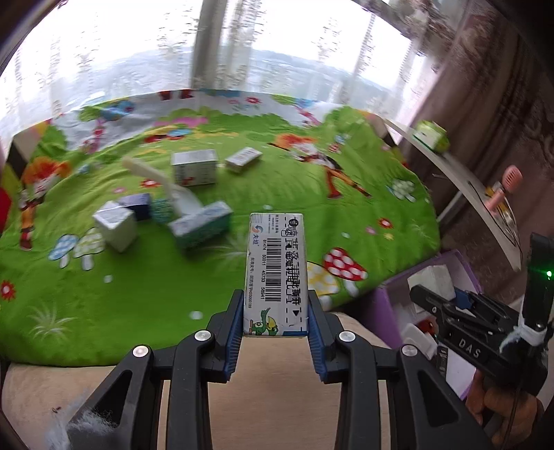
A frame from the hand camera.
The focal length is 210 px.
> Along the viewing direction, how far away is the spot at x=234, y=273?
0.226 m
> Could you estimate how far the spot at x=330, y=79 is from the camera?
0.569 m
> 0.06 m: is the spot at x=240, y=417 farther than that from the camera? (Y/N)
Y
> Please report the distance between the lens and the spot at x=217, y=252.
0.238 m
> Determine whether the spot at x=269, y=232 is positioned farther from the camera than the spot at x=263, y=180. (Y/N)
N
